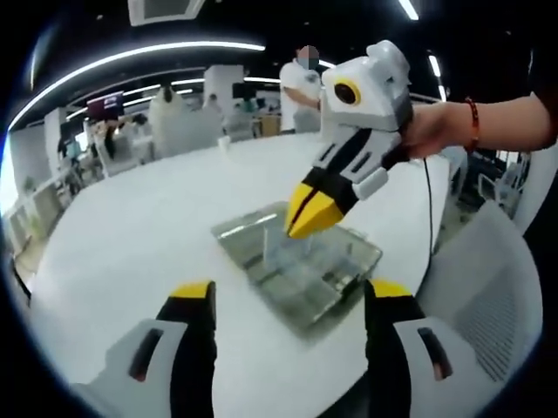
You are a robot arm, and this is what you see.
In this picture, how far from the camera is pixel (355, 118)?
15.9 centimeters.

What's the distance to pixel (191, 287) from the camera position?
8.8 centimeters.

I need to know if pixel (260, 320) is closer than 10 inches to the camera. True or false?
True.

